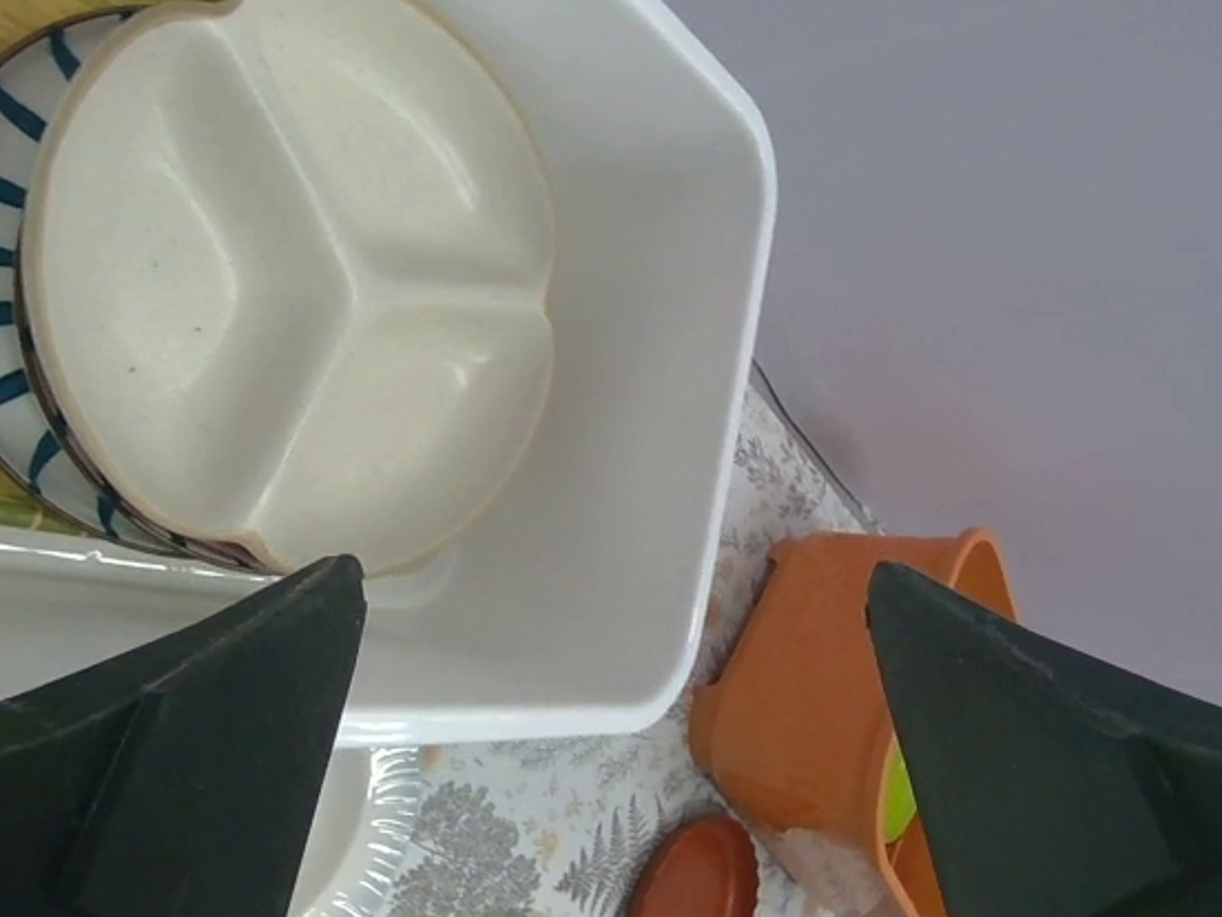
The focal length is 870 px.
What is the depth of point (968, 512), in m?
0.812
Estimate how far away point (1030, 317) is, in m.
0.548
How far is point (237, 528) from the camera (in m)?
0.287
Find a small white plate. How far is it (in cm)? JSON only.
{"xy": [293, 238], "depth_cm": 29.2}
